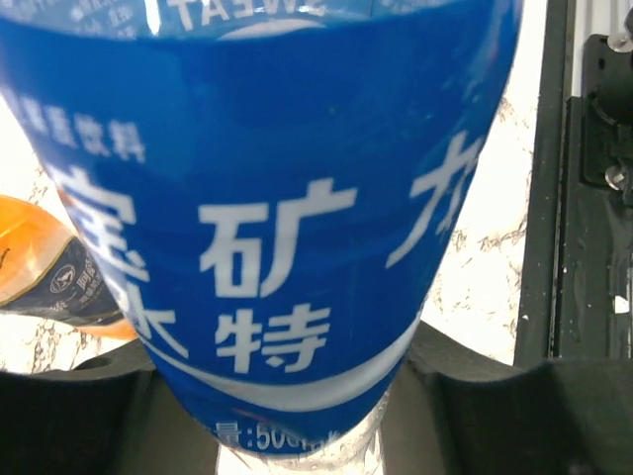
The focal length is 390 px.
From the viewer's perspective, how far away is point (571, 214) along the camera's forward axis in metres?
0.382

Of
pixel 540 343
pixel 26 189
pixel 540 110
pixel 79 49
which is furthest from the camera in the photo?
pixel 540 110

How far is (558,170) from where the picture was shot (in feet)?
1.325

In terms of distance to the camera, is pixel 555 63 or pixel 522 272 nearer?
pixel 522 272

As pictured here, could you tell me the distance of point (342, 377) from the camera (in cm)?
6.4

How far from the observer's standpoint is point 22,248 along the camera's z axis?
0.632ft

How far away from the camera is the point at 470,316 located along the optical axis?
0.349 meters

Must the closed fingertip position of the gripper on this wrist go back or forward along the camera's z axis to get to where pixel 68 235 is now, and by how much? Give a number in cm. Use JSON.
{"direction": "forward", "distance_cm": 7.7}

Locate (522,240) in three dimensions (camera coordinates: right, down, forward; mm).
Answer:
(197, -1, 372)

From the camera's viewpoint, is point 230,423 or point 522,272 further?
point 522,272

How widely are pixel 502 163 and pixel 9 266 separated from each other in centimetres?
41.4

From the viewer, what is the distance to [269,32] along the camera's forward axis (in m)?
0.039

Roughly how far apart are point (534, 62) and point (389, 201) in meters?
0.505

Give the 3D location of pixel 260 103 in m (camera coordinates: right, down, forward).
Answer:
(-0.006, -0.014, 0.040)

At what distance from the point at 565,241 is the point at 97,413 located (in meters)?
0.424

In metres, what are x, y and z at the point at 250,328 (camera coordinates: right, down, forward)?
(-0.010, 0.012, 0.054)

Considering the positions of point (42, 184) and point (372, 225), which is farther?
point (42, 184)

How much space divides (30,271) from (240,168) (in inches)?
8.31

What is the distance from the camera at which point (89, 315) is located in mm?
265

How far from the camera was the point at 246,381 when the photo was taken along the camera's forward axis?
0.061m

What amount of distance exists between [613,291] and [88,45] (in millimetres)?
438

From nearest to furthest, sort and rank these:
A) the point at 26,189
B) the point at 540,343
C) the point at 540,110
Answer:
the point at 540,343
the point at 26,189
the point at 540,110

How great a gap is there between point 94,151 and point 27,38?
1.2cm

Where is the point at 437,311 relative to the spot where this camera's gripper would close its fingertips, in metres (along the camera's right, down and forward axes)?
(0.114, 0.044, 0.202)

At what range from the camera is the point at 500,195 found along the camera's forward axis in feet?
1.274

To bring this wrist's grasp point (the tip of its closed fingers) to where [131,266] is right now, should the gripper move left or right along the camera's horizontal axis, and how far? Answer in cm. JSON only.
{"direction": "left", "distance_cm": 1.9}

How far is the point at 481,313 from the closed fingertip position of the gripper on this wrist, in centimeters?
25.7
